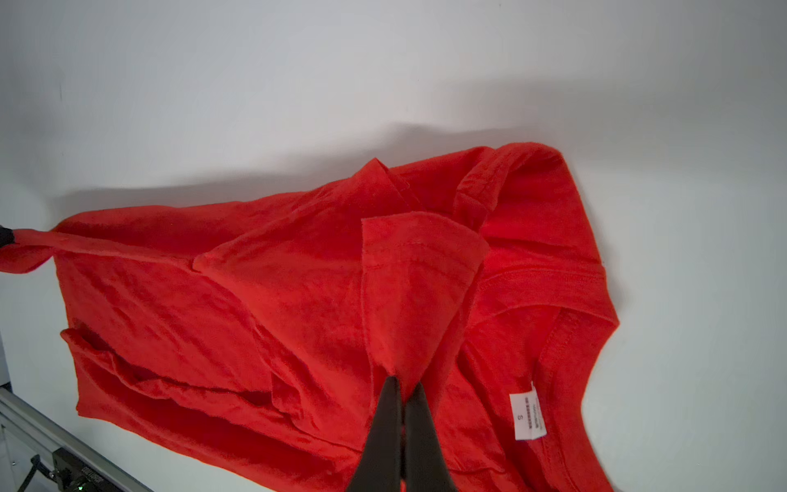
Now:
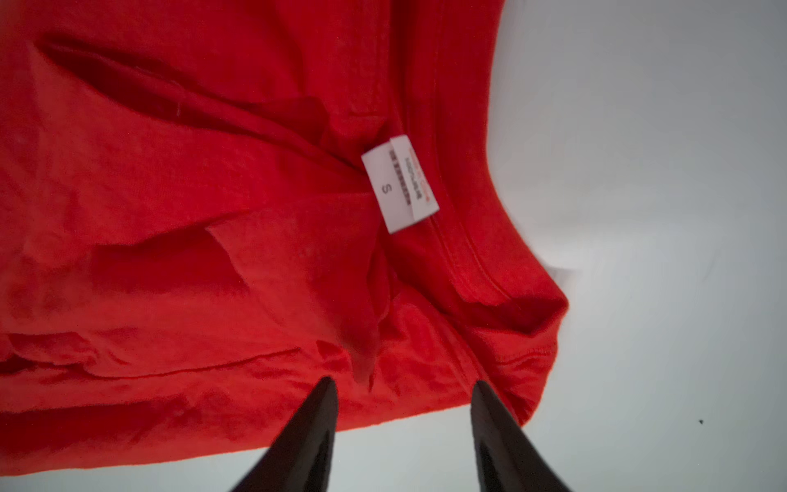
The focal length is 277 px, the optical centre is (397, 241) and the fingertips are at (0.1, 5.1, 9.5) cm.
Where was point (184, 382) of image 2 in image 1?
[340, 453]
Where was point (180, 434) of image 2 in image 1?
[326, 489]
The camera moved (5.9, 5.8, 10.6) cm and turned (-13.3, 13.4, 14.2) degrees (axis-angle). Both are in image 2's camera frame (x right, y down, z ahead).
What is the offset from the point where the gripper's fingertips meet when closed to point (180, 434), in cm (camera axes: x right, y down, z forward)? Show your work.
Match in image 1: (326, 489)
Lens distortion: small
Without the rotation = (326, 489) rotated by (13.3, -13.4, -14.2) degrees = (322, 418)
Disparity in x = 322 - 180 = 142 px
Pixels from centre = 322 - 397 = -75 px
Depth = (focal length * move right - pixels from centre * move ahead) / disparity = (277 * 5.9 - (-75) * 10.6) / 142 = (1634.3 - (-795)) / 142 = 2429.3 / 142 = 17.1 cm
Right of the camera ≈ -13.5 cm
Down from the camera ≈ 11.2 cm
Offset = (right, down, depth) - fingertips = (-13.5, 11.2, 17.1) - (0.1, 5.1, 9.5) = (-13.6, 6.1, 7.6) cm
Would closing now pinch that exact spot? no
